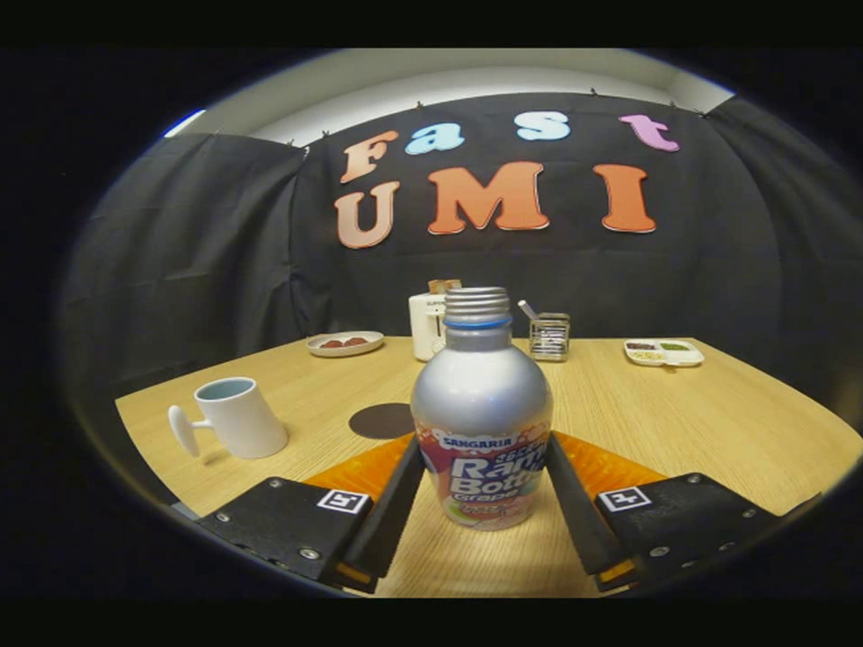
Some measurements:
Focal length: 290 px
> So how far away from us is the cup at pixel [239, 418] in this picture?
Estimated at 19.1 centimetres.
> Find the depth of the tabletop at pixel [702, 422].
I'd say 24.5 centimetres.
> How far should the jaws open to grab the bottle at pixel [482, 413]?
My estimate is 5.9 centimetres.
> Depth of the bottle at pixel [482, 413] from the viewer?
Its depth is about 10.6 centimetres.
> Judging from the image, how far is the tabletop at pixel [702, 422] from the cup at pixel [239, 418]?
approx 47.2 centimetres
